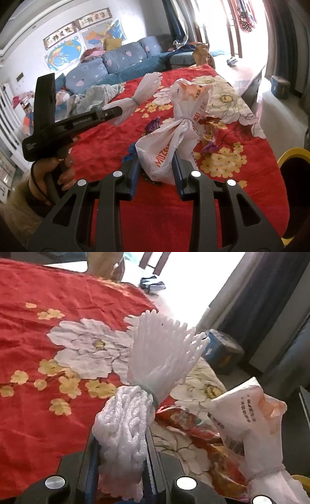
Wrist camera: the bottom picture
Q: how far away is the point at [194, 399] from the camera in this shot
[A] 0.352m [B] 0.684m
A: A
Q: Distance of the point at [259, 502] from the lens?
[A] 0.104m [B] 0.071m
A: B
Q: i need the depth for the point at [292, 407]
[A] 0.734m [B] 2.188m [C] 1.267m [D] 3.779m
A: C
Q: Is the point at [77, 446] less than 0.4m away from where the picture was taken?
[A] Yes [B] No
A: A
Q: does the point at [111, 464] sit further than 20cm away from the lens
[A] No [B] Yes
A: A
